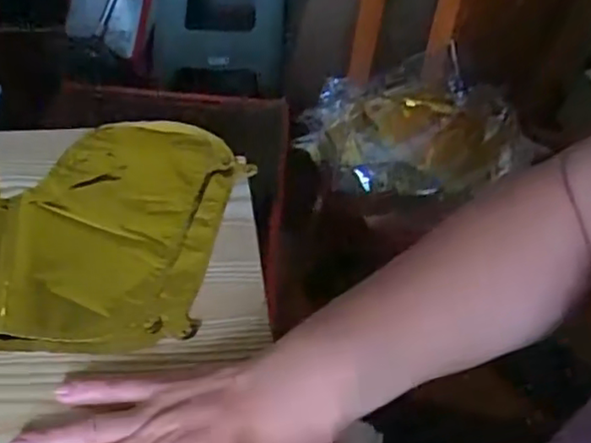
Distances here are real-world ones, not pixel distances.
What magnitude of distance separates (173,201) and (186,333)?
0.121 metres

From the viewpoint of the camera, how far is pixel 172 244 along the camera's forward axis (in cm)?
42.9

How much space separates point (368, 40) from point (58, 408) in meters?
0.780

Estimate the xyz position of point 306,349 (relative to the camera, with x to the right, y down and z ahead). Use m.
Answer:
(0.004, 0.063, 0.310)

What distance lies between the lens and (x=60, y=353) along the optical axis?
34.6 cm

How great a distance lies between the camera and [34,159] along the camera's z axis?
18.15 inches

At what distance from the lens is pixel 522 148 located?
93.8 cm

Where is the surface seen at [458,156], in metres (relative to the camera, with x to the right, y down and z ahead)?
(0.201, -0.078, 0.913)

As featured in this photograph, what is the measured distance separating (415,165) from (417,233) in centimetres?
8.9

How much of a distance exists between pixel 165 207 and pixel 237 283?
0.089 m

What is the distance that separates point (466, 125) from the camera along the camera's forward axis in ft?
3.106

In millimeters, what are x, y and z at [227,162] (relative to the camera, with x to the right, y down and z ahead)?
(-54, -43, 487)

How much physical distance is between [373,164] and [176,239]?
47.6 cm

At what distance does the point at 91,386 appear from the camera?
1.051ft

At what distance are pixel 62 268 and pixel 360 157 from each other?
54.3cm

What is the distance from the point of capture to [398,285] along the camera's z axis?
0.332 m

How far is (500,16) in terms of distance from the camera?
39.93 inches

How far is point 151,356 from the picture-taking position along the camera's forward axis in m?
0.354
